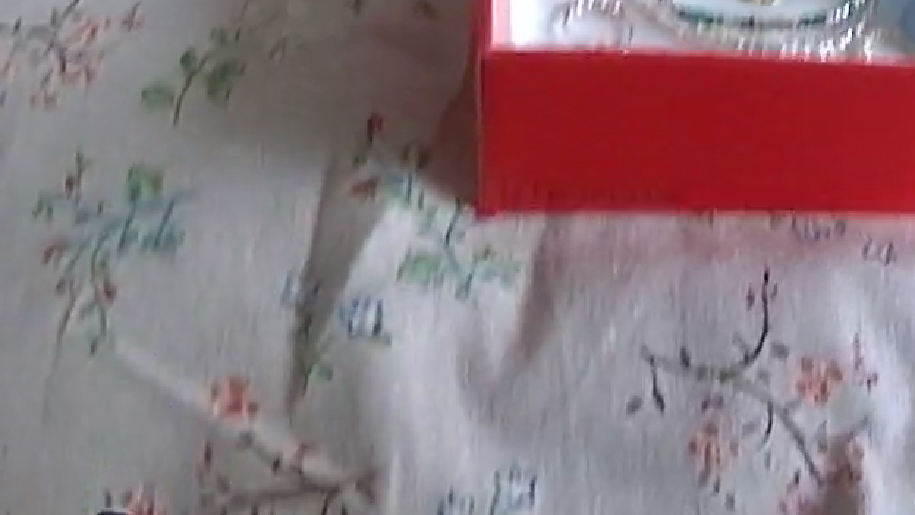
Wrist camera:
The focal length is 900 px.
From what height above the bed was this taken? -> ~0.178 meters
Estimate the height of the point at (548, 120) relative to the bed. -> ~0.029 meters
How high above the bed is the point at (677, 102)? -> ~0.036 meters
